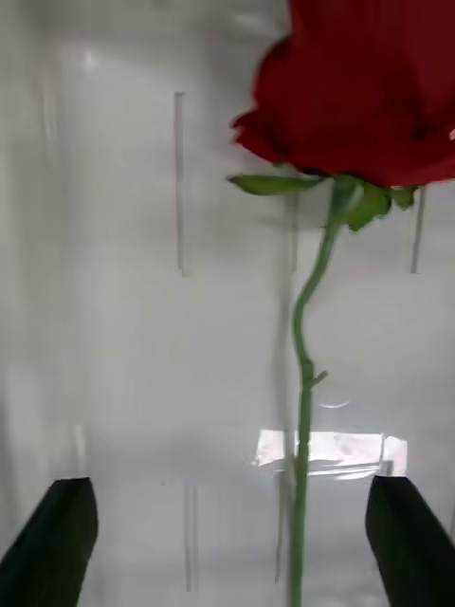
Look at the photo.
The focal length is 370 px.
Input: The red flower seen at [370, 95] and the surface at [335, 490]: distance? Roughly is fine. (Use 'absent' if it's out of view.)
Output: 7 in
